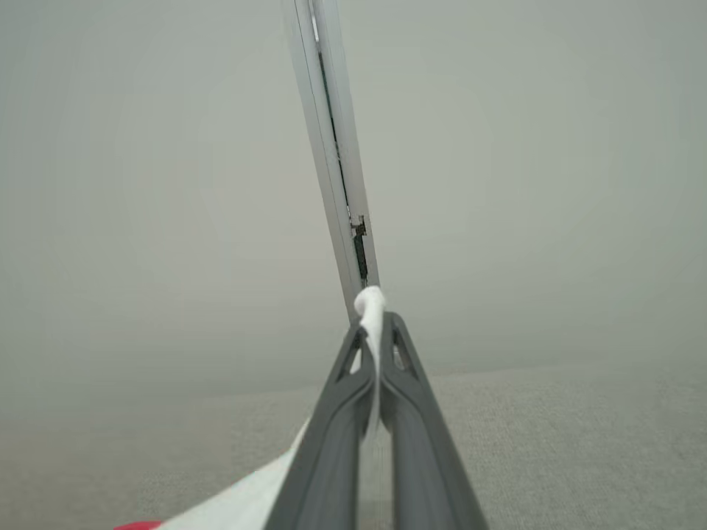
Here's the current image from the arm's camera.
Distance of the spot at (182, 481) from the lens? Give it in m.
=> 0.30
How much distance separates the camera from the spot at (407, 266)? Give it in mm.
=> 624
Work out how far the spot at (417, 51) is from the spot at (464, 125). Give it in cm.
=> 12
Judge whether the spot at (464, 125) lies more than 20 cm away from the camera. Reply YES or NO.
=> YES
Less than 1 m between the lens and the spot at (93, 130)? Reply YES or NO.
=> YES
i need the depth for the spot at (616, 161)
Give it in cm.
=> 52
